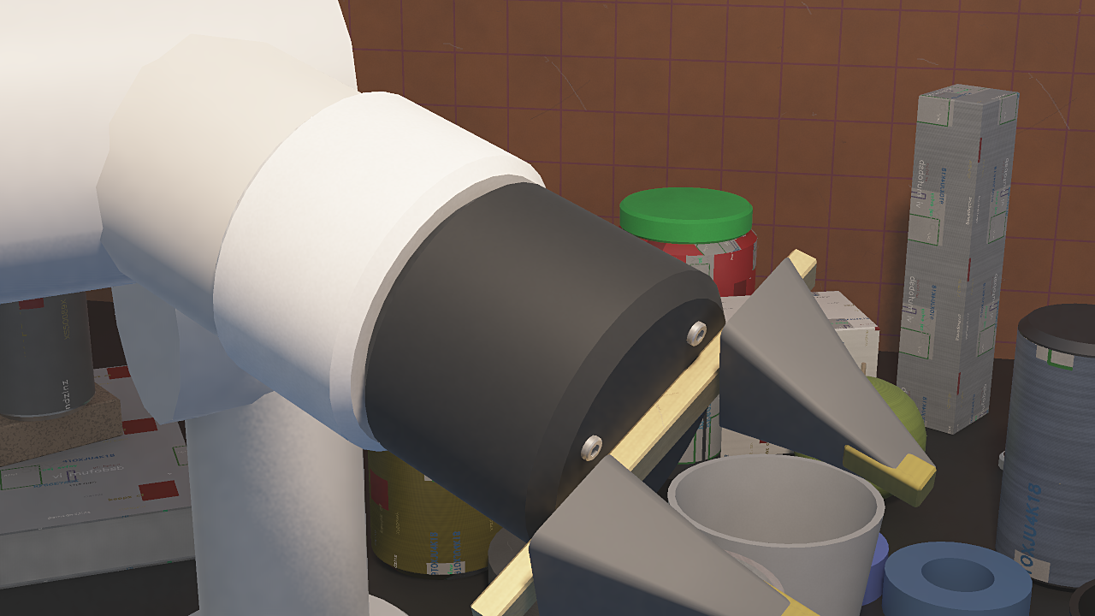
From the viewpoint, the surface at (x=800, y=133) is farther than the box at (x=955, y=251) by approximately 232 millimetres.
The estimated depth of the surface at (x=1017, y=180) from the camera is 1095 millimetres.
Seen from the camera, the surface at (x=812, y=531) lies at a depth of 662 millimetres.
